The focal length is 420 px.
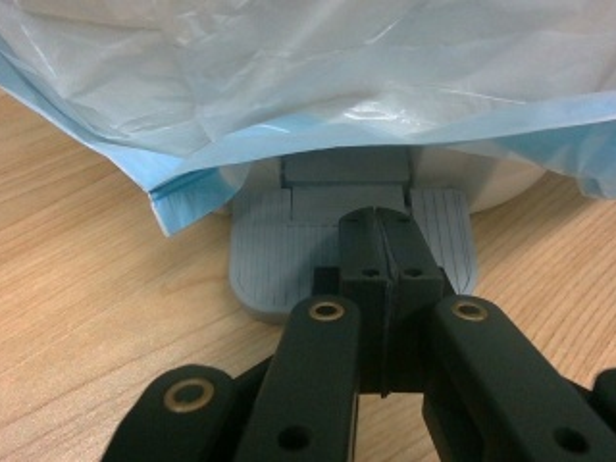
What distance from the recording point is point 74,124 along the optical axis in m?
0.088

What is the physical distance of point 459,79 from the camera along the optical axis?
82 millimetres

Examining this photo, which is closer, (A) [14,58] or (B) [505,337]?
(B) [505,337]

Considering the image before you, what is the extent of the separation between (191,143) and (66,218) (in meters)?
0.074

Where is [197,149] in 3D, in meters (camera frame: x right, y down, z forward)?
(-0.024, -0.018, 0.093)

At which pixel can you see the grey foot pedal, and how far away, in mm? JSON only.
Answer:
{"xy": [272, 260], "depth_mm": 102}

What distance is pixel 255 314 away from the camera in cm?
11.1

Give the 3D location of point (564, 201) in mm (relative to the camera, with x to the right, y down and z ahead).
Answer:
(89, -10, 138)

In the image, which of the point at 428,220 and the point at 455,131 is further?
the point at 428,220

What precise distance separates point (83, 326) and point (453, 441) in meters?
0.102

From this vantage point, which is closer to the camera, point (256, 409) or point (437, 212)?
point (256, 409)

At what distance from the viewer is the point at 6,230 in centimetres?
14.0

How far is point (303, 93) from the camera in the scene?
0.085m

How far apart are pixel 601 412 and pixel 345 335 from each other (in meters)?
0.035

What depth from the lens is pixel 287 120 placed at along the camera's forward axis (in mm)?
88

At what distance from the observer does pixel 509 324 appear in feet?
0.204

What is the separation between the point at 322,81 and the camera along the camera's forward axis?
83 mm

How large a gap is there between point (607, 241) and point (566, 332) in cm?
3.9
